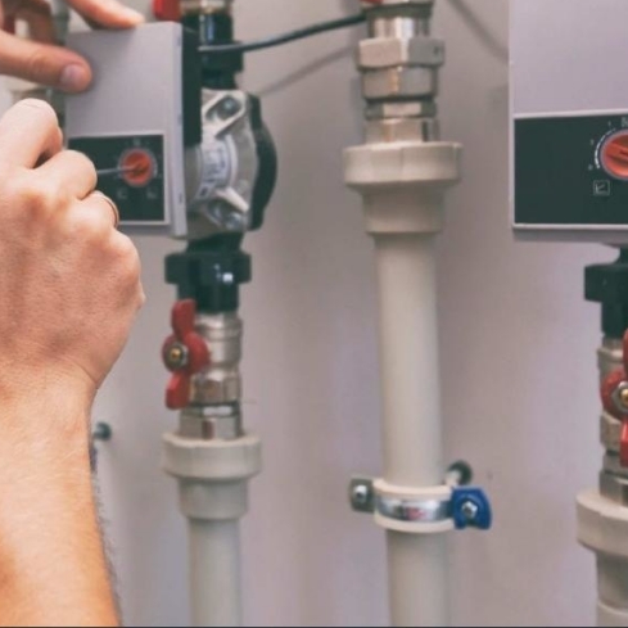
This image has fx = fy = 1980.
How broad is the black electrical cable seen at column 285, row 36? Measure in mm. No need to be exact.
6 mm
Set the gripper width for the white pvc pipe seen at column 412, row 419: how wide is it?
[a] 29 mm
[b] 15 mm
a
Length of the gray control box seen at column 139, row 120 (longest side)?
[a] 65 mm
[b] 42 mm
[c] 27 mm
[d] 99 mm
d
